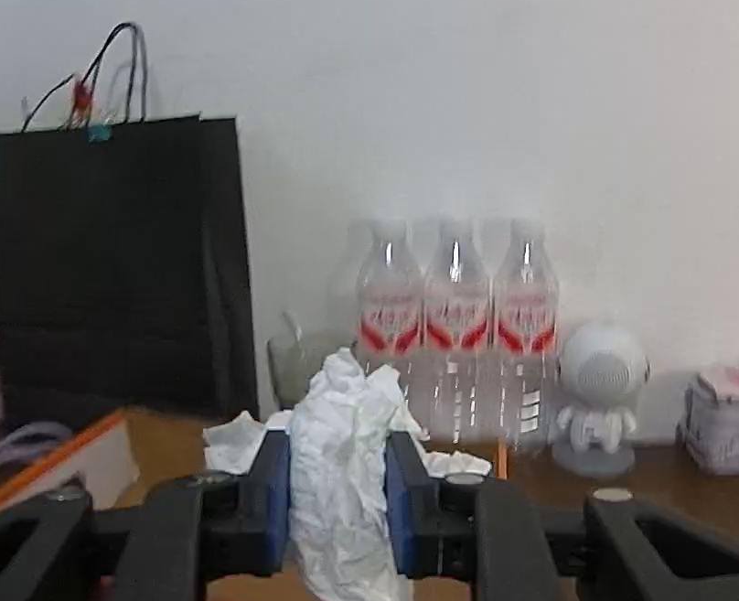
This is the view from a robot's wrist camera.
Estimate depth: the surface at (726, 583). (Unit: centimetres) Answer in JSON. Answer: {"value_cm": 6.3}
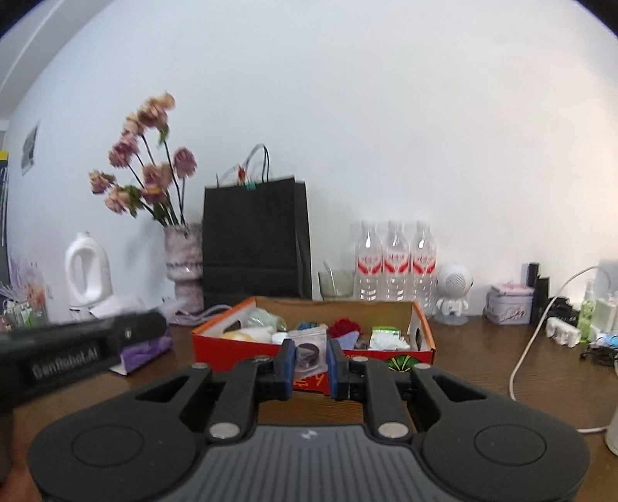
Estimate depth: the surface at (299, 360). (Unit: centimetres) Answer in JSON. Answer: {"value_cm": 14.0}
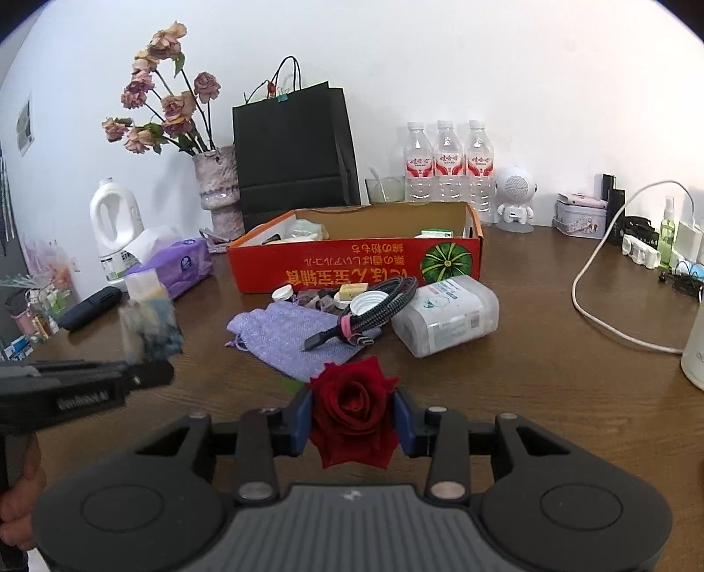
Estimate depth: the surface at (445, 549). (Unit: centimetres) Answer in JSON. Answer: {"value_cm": 4.1}
